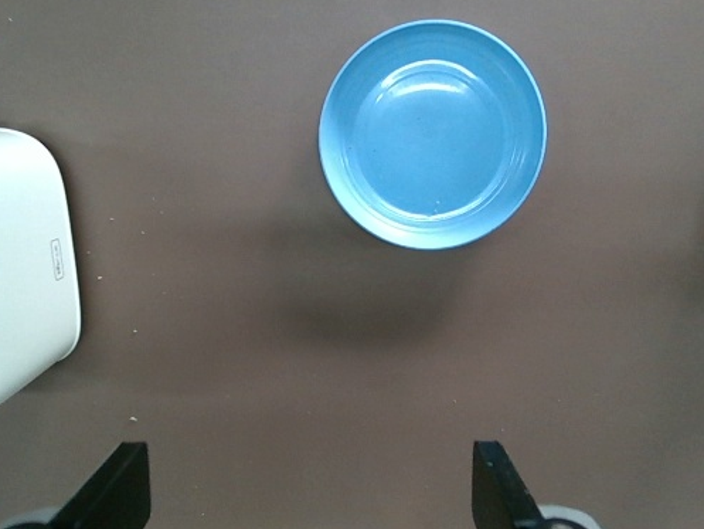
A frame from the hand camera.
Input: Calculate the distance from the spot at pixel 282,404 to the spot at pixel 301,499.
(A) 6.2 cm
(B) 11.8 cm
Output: B
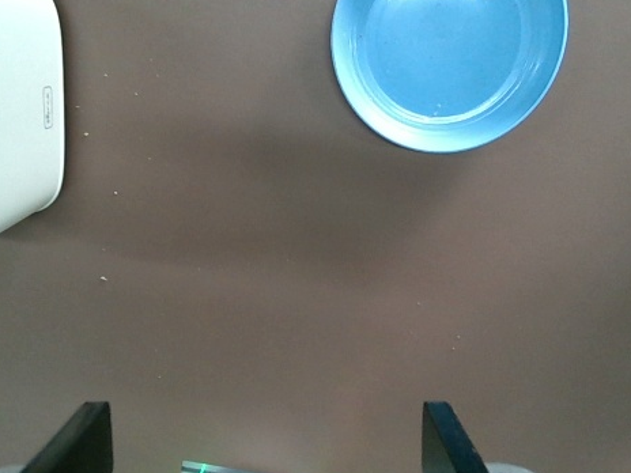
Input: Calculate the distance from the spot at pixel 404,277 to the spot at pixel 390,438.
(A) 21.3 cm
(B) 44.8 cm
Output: A
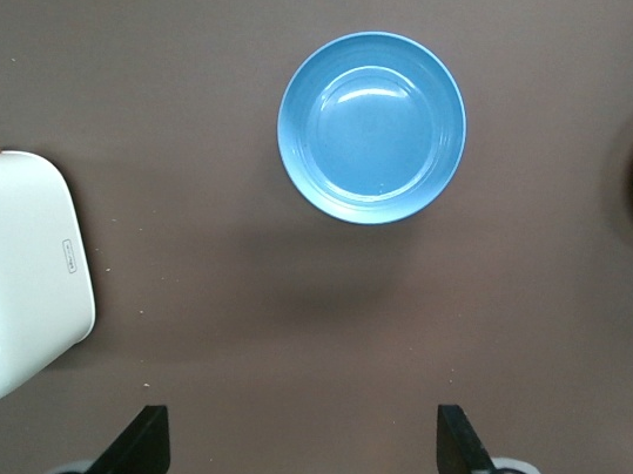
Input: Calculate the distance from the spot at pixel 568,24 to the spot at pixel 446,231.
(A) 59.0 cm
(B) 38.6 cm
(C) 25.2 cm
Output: C
